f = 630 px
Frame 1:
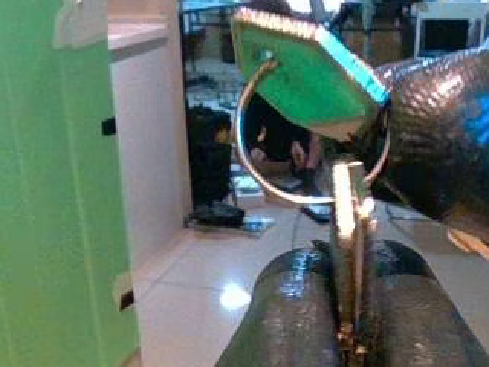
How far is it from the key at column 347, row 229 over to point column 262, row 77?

Around 0.022 m, point to point.

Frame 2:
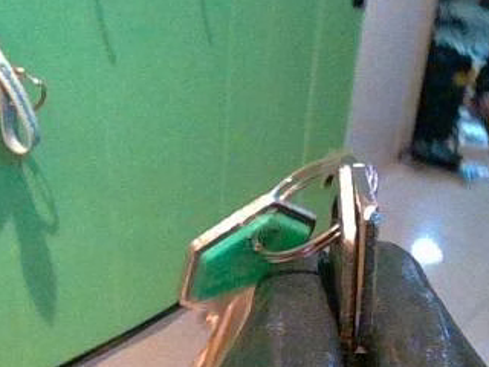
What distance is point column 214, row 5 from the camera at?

Roughly 0.434 m.

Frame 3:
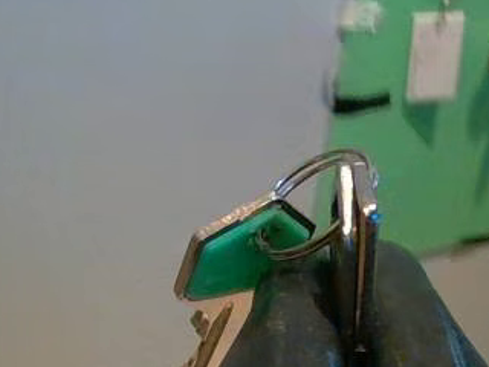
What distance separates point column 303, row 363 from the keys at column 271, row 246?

Looks like 0.033 m.

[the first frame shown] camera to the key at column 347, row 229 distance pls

Estimated at 0.077 m.

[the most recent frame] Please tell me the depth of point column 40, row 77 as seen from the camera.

I'd estimate 0.404 m.

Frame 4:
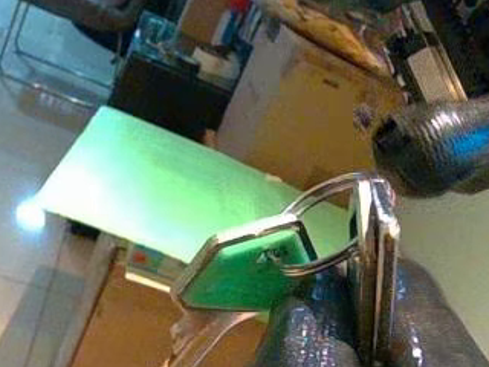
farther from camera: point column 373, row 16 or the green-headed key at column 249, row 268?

It would be point column 373, row 16.

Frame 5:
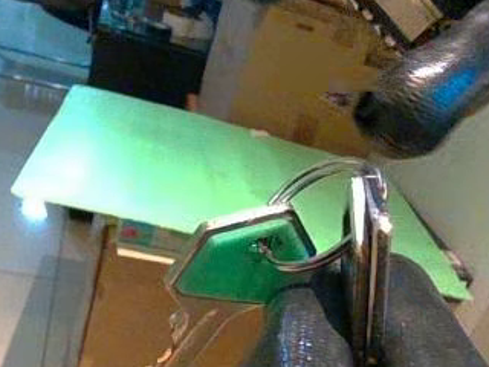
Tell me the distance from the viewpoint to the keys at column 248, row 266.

It's 0.101 m away.

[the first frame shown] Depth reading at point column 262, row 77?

Its depth is about 0.080 m.

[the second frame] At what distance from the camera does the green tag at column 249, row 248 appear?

About 0.093 m from the camera.

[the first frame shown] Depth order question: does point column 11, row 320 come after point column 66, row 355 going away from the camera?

no

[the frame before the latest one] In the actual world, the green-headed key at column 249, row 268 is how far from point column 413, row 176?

My estimate is 0.035 m.

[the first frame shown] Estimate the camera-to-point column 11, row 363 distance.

It's 0.472 m away.

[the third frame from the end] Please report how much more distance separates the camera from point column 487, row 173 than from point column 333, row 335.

0.570 m.

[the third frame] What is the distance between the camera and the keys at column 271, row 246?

It's about 0.096 m away.

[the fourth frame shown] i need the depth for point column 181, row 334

The camera is 0.114 m from point column 181, row 334.

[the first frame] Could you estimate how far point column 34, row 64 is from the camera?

Roughly 0.480 m.

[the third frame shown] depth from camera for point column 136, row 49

I'd estimate 0.422 m.

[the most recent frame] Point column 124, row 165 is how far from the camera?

The camera is 0.869 m from point column 124, row 165.

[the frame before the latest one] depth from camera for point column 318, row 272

About 0.086 m from the camera.

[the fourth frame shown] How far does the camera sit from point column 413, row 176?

0.111 m or so.

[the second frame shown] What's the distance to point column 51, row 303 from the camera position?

It's about 0.404 m away.

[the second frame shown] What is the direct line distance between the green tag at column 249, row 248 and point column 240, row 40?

Estimated: 0.389 m.

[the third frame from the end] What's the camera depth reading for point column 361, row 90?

The camera is 0.513 m from point column 361, row 90.

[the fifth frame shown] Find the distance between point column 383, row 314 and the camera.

0.072 m.

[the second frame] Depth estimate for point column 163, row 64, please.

That's 0.414 m.

